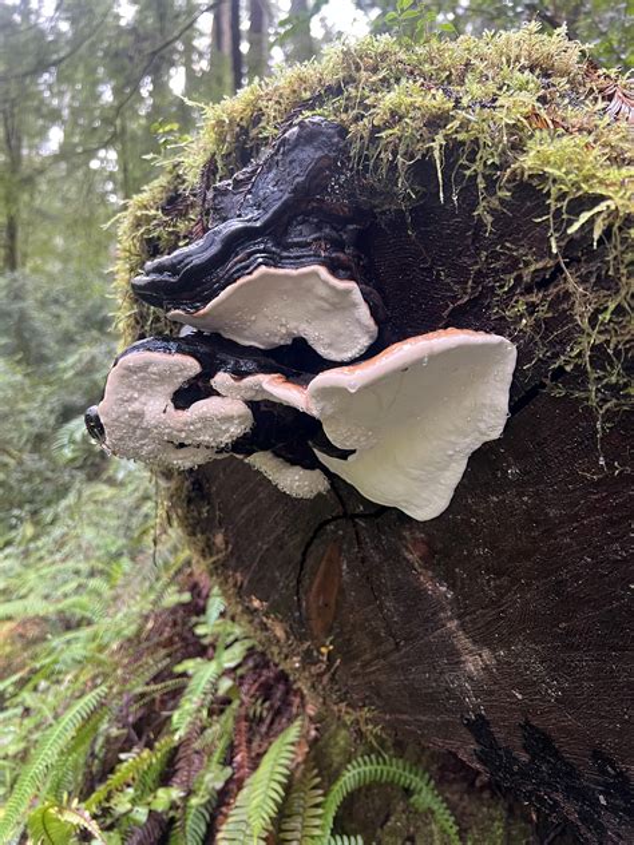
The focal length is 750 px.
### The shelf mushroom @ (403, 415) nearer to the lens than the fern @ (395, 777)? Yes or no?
Yes.

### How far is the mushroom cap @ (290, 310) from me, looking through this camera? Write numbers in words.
Fifty-five centimetres.

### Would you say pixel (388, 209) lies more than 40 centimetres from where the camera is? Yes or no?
Yes.

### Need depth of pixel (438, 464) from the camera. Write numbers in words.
Fifty-six centimetres.

